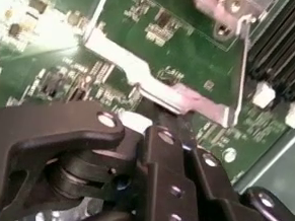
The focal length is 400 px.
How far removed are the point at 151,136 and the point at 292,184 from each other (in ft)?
0.344

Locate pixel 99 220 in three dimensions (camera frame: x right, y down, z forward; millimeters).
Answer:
(-10, 23, 82)

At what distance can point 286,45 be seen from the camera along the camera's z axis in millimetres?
190

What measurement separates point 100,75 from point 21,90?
0.040m

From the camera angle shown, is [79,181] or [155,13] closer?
[79,181]

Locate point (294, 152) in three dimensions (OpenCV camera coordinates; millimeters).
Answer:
(74, 22, 205)

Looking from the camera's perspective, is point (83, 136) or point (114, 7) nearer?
point (83, 136)

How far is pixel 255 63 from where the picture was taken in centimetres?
19.3

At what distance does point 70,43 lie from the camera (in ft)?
0.615

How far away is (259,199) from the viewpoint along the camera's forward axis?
11.9 centimetres

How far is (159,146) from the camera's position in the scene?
11.7 cm

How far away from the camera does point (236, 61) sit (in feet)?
0.643

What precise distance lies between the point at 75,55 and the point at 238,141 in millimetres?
97

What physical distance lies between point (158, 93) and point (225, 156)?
81 mm

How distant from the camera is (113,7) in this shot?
0.595 ft

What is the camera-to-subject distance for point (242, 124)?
21.2 cm

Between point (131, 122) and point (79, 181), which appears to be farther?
point (131, 122)
